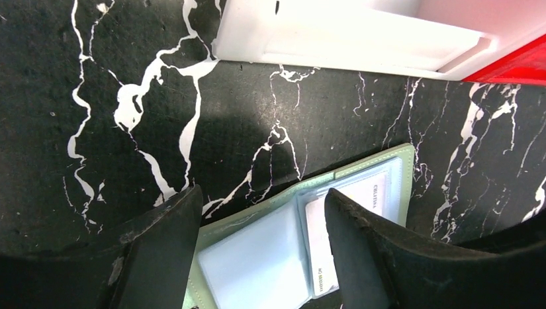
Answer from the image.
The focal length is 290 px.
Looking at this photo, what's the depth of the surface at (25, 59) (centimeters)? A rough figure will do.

Depth: 10 cm.

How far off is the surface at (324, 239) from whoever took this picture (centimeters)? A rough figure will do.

Depth: 19 cm.

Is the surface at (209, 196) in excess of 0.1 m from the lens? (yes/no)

yes

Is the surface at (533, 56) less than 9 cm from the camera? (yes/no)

no

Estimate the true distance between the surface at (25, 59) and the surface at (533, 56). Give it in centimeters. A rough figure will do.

I get 20 cm.

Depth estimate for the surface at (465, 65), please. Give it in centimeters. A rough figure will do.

Estimated at 13 cm.

